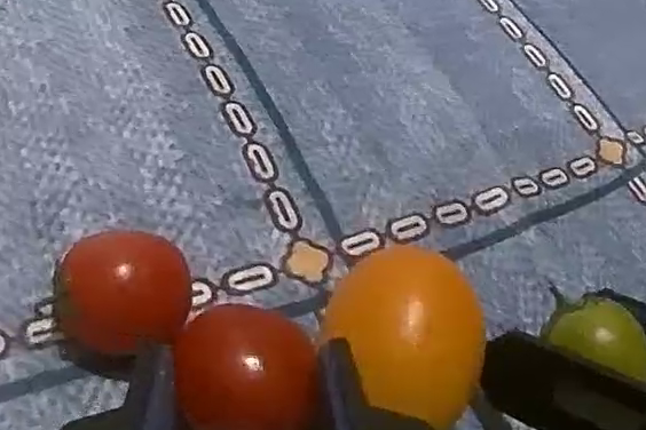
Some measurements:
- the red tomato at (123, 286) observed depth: 5.2 inches.
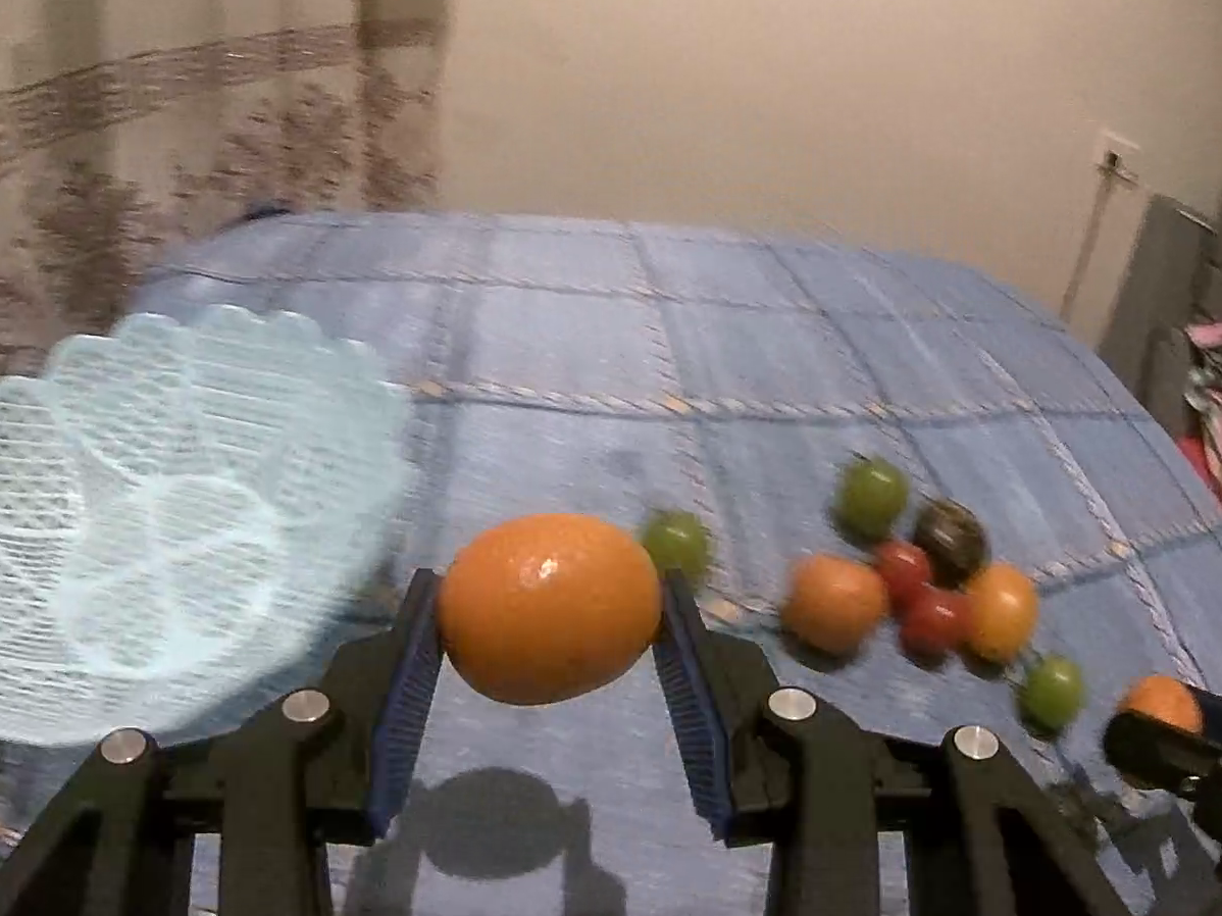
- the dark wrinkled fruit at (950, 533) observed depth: 9.1 inches.
